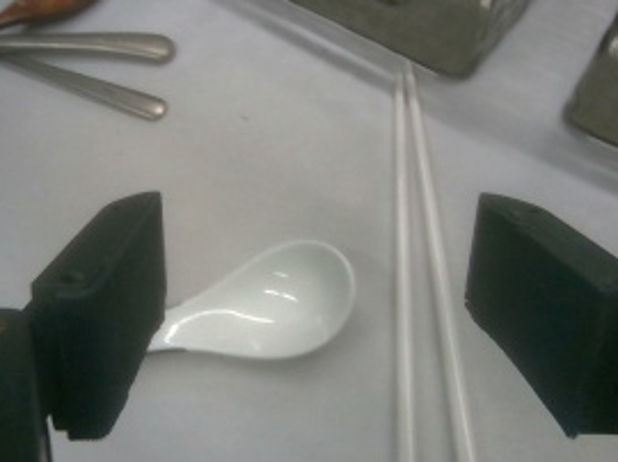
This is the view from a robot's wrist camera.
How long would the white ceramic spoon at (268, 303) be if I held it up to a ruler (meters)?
approximately 0.070 m
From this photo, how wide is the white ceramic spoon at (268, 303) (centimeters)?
approximately 3.7 cm
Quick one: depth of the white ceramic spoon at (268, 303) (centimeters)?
approximately 19.0 cm
